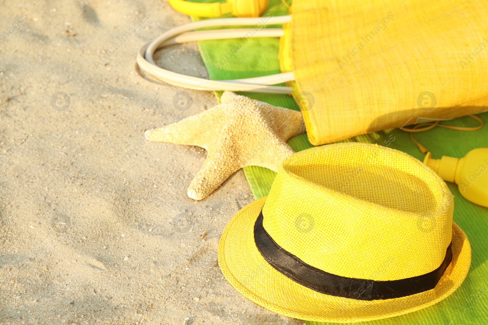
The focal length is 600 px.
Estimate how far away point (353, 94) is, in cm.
70.9
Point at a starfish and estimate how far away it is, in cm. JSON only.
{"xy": [233, 138], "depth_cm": 69.9}
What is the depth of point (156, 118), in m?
0.79
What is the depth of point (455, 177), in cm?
69.4
